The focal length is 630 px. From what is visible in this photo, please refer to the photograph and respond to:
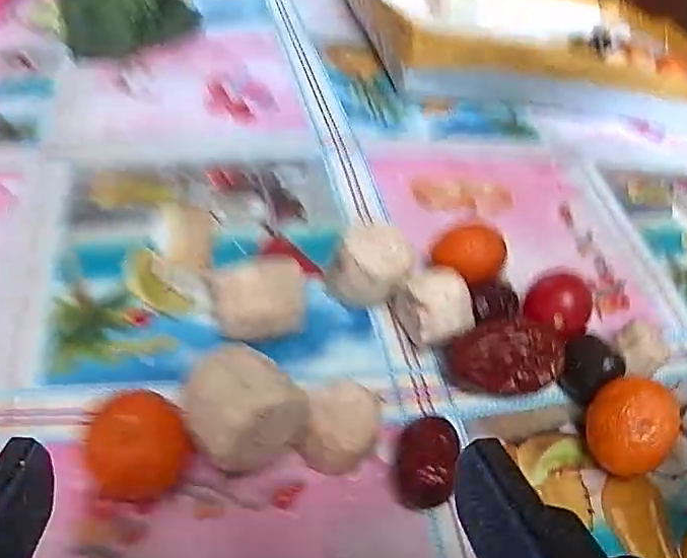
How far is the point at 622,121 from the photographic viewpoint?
1.330 ft

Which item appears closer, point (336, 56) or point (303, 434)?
point (303, 434)

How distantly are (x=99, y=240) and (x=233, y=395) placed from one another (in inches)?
4.47

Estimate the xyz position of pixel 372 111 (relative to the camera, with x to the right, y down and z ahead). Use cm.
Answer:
(1.8, -9.7, 35.2)

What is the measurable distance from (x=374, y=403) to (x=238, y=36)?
0.302m

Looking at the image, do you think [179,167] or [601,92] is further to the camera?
[601,92]

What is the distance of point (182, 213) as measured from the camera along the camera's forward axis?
266mm

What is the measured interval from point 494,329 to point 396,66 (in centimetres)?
20.7

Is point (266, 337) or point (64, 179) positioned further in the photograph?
point (64, 179)

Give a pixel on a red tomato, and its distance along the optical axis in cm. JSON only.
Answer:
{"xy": [558, 301], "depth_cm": 23.2}

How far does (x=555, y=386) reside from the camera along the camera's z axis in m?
0.233

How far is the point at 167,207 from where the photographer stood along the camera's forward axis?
10.55 inches

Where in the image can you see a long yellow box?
(533, 30)

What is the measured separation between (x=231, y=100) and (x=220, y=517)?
238 millimetres

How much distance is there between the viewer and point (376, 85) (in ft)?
1.229

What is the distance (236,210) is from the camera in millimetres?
272

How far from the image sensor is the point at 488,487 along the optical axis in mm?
102

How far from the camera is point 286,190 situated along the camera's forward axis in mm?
288

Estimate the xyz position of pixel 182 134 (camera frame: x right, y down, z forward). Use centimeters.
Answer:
(-8.2, -7.5, 30.8)

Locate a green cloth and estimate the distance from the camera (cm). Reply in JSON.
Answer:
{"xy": [127, 0], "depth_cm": 35.9}
